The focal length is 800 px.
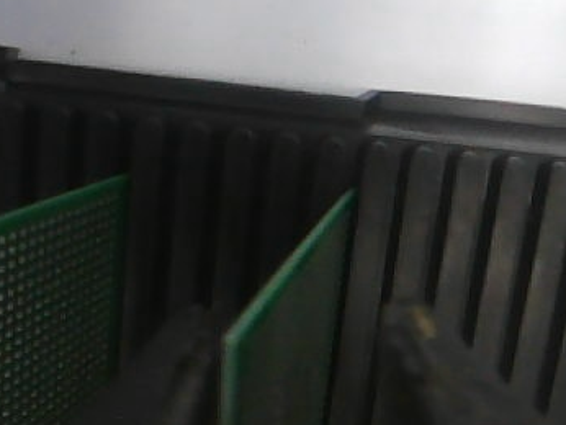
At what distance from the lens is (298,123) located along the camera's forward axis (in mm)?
162

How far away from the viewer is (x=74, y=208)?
14.5 centimetres

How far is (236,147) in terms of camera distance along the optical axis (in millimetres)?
158

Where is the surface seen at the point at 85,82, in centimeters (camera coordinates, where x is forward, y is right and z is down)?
(17.1, -4.2, -2.8)

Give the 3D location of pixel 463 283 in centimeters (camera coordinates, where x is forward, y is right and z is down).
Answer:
(16.4, 3.7, 1.4)

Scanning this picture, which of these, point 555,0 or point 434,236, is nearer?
point 434,236

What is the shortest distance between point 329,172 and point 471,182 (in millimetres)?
28

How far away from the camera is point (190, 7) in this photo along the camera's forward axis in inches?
7.28

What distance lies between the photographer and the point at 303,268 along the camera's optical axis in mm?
120

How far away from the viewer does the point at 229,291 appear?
164 mm

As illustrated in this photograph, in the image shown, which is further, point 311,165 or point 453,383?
point 311,165

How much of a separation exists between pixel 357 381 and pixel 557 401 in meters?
0.042

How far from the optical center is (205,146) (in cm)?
15.8

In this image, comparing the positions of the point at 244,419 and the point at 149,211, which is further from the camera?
the point at 149,211

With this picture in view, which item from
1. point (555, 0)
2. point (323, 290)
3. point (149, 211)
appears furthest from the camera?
point (555, 0)

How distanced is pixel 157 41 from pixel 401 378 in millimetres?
112

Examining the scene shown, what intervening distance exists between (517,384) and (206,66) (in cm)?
9.9

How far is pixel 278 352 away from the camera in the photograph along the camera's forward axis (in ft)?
0.368

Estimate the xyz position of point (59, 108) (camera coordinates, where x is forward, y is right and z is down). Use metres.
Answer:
(0.156, -0.043, -0.020)

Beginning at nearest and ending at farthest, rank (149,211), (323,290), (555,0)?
(323,290) → (149,211) → (555,0)

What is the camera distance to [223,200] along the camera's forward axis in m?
0.160

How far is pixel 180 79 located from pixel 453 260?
72 mm
